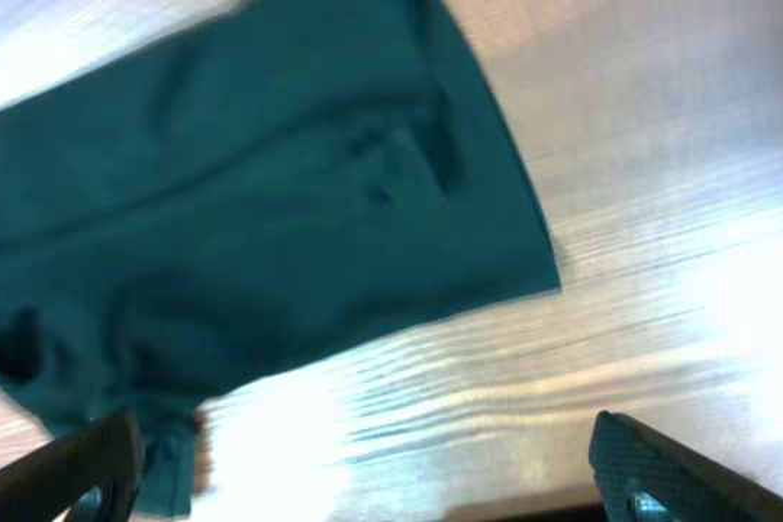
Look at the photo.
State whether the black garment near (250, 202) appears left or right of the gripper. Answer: left
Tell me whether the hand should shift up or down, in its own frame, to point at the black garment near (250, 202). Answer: down
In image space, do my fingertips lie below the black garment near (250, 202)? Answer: yes
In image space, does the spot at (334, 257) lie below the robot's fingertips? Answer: no
